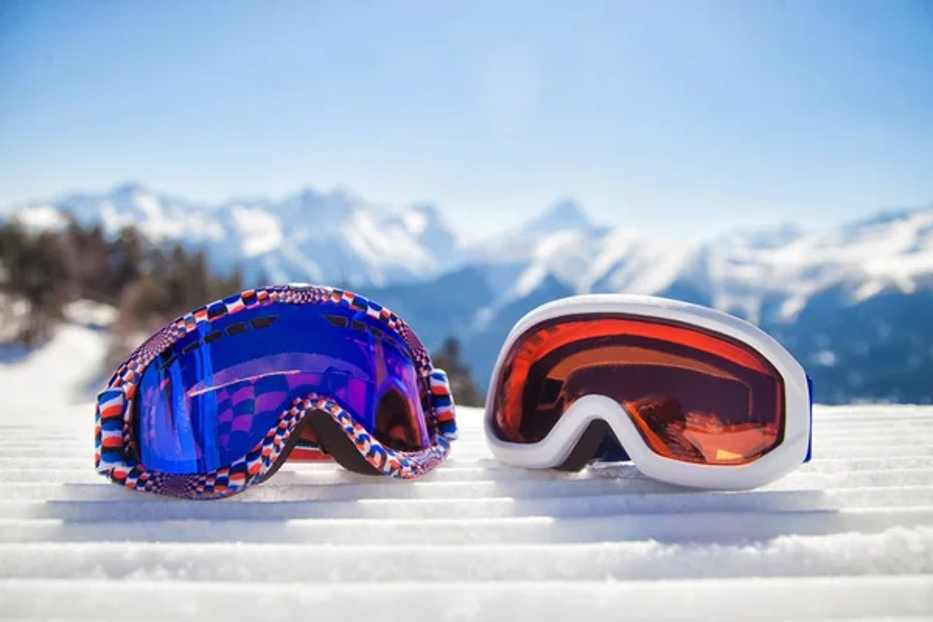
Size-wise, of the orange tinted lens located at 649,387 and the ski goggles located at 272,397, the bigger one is the ski goggles.
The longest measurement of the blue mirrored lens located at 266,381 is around 14.5 centimeters.
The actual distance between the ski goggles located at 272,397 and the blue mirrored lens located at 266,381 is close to 0.9 centimeters.
